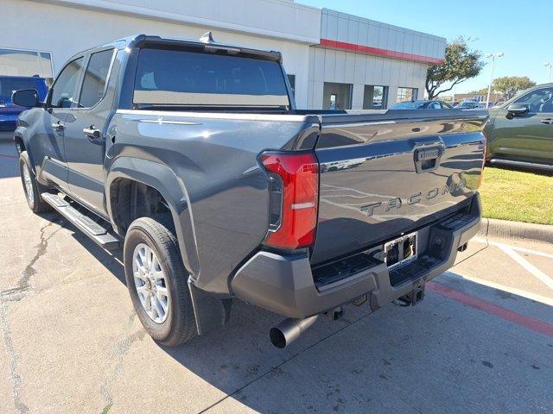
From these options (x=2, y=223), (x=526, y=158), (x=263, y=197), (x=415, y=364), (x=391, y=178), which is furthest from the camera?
(x=526, y=158)

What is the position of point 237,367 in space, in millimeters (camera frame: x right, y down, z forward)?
(-257, 1054, 2631)

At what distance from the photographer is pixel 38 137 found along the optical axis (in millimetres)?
4875

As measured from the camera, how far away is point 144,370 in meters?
2.59

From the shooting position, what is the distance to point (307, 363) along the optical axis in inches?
106

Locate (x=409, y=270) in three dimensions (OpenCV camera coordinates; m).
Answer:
(0.84, 0.40, 2.56)

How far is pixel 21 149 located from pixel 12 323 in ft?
12.7

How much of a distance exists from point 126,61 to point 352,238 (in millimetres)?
2211

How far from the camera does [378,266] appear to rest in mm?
2160

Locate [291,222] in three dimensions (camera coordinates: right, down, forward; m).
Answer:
(0.07, 0.07, 1.82)

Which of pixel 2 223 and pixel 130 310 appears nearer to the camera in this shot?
pixel 130 310

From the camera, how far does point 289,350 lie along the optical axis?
9.27ft

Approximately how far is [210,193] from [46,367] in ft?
5.42

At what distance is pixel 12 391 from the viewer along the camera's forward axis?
2363mm

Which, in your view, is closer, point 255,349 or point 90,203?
point 255,349

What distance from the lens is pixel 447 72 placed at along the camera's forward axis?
4059cm

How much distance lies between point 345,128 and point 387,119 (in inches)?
13.6

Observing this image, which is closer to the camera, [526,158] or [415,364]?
[415,364]

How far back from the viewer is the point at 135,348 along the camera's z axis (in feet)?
9.23

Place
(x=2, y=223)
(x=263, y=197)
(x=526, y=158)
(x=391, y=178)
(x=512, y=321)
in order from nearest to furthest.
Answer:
(x=263, y=197)
(x=391, y=178)
(x=512, y=321)
(x=2, y=223)
(x=526, y=158)

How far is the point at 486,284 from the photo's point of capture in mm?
3889

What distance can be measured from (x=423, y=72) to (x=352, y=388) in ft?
108

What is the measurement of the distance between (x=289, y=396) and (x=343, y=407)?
32 cm
